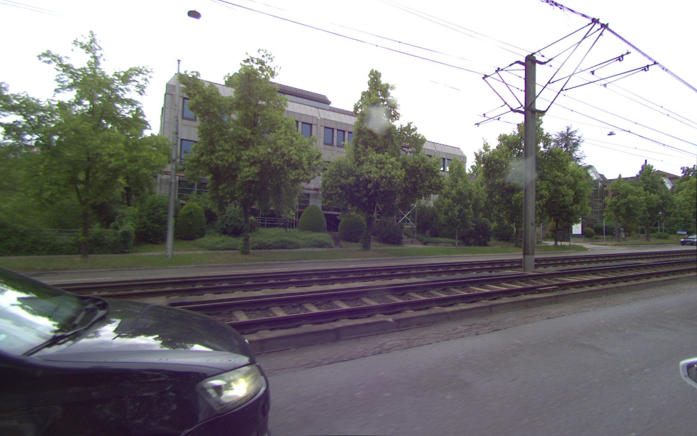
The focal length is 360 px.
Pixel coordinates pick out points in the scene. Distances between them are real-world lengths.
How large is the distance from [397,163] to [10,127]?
17.5 metres

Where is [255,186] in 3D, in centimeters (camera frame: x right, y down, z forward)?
(-530, -179, 1973)

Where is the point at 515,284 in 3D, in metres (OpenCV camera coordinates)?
(3.78, 1.40, 8.21)

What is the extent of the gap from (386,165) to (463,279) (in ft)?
38.3

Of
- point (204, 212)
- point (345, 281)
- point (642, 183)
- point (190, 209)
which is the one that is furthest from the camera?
point (642, 183)

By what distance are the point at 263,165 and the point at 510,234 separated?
77.5 ft

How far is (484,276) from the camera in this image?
387 inches

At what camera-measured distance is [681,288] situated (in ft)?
28.9

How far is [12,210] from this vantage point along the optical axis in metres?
18.4

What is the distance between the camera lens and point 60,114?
44.6ft

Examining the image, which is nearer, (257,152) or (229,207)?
(257,152)

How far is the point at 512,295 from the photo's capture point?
6.82 metres

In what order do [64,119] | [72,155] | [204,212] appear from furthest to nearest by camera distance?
[204,212], [72,155], [64,119]

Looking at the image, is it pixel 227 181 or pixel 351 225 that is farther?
pixel 351 225

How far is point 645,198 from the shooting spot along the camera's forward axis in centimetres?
4371

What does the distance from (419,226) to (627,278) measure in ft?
90.3

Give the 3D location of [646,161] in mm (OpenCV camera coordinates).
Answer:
(40751, -7880, 49323)

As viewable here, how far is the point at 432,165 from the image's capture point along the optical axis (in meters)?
22.2

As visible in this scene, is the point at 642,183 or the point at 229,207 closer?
the point at 229,207

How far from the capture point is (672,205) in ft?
156

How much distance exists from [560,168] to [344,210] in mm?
20227

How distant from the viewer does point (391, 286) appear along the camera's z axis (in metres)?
8.15

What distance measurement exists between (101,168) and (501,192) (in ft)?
93.4
